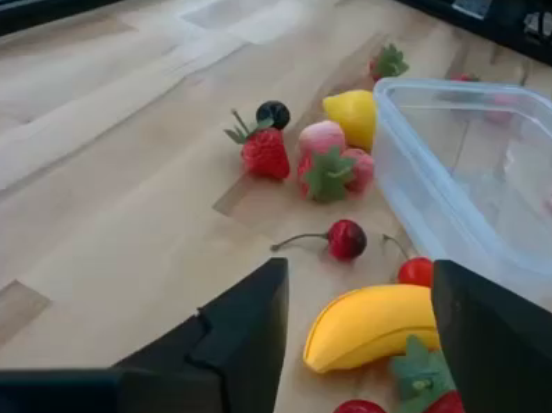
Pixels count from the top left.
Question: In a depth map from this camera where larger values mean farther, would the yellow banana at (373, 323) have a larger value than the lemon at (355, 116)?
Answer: No.

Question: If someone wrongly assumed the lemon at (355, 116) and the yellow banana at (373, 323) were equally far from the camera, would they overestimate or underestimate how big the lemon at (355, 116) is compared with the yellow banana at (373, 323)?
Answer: Underestimate.

